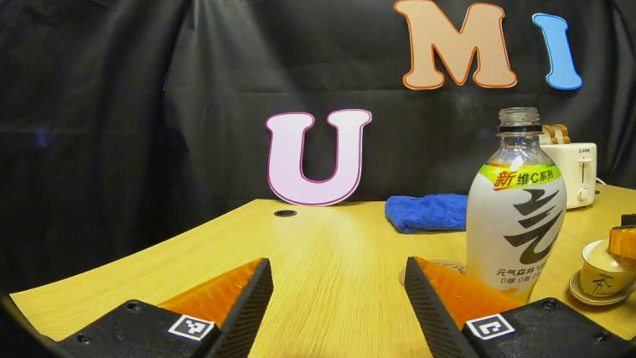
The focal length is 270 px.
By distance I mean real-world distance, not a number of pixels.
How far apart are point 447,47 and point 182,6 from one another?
2.705ft

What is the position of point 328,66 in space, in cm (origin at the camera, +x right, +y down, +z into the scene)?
(2.3, -33.8, 65.6)

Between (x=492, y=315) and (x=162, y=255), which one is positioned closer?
(x=492, y=315)

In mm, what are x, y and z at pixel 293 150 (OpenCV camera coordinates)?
(-65, -84, 702)

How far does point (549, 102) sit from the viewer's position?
1.745ft

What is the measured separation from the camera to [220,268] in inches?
12.66

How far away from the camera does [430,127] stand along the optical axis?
2.092 ft

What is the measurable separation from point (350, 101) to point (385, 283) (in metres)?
0.528

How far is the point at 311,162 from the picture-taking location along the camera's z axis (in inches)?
28.07

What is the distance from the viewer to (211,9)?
62.4cm

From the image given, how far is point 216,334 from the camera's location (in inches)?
2.98

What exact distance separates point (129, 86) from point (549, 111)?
1.172 meters

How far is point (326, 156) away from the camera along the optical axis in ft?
2.311

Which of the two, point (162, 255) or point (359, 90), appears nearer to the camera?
point (162, 255)

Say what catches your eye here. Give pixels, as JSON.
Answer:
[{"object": "water bottle", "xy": [516, 207]}, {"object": "teacup", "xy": [607, 271]}]

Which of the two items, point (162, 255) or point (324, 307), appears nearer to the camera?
point (324, 307)

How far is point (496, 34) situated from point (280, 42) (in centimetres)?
63.2

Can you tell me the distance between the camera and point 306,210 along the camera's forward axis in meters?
0.639
